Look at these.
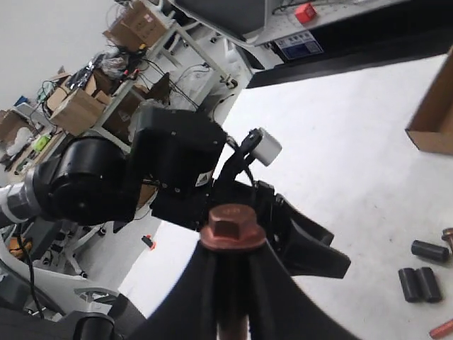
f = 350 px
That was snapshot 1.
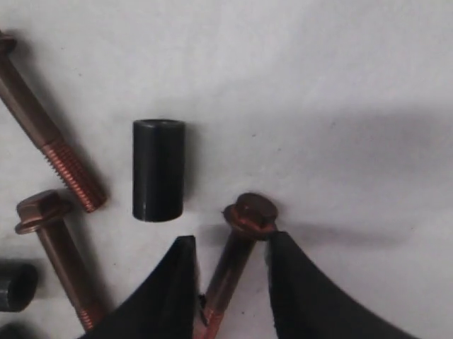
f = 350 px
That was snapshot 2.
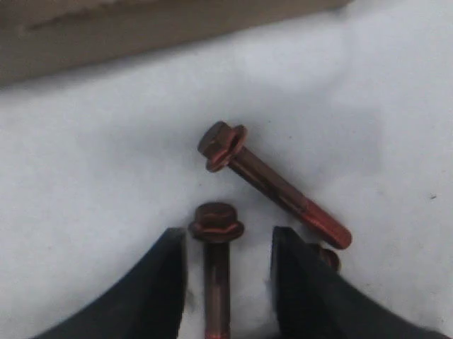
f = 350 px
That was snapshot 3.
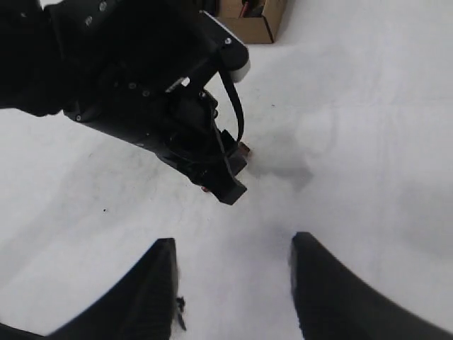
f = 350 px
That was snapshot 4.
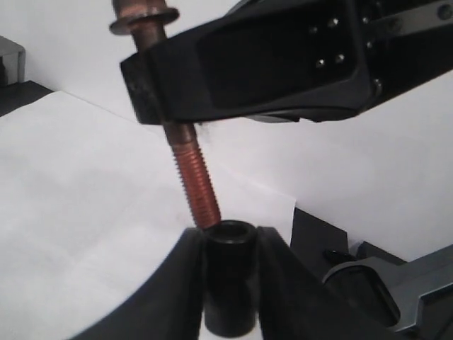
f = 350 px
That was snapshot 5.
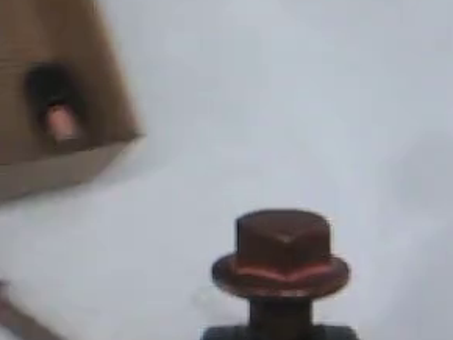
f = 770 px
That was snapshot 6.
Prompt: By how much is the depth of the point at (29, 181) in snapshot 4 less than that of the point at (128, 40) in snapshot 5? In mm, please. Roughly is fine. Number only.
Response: 131

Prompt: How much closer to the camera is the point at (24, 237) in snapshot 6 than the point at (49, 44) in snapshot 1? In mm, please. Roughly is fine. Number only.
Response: 3513

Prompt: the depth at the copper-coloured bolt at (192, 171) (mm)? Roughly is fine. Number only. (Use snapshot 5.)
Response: 113

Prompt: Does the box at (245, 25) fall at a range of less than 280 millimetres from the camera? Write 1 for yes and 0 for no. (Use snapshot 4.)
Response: 0

